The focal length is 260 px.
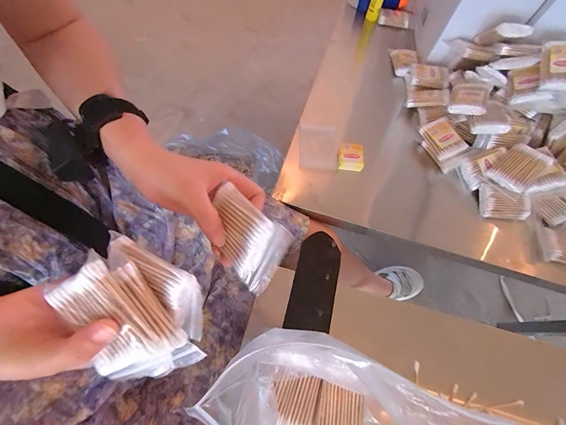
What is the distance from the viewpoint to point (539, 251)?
0.416m

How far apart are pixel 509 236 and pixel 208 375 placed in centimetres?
52.2

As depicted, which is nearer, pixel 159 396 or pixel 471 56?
pixel 159 396

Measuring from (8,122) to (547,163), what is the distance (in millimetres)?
720

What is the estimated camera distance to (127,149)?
0.794 ft

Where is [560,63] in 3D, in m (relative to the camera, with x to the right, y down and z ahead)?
(0.450, -0.242, 0.423)

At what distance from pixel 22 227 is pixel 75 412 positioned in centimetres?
19.8

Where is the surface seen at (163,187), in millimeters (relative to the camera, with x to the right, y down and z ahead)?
(-105, -22, 230)

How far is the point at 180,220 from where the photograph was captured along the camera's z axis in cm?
36.6

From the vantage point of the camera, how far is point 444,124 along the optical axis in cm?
47.7

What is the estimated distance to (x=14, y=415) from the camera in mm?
248

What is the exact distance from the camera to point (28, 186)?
0.308 meters

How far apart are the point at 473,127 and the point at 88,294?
22.32 inches

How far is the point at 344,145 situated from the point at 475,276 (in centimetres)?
82.5

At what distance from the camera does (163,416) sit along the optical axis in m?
0.334

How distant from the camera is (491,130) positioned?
43.5 cm

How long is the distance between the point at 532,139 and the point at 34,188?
776 millimetres

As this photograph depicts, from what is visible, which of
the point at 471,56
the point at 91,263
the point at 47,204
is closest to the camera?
the point at 91,263

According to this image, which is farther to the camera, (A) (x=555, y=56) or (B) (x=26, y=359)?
(A) (x=555, y=56)

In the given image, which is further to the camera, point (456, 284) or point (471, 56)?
point (456, 284)

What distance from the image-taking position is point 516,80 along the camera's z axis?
46.8 centimetres

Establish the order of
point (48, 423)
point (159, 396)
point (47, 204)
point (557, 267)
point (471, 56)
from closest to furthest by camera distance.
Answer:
point (48, 423)
point (47, 204)
point (159, 396)
point (557, 267)
point (471, 56)

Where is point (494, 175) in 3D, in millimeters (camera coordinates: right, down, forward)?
(355, -63, 438)
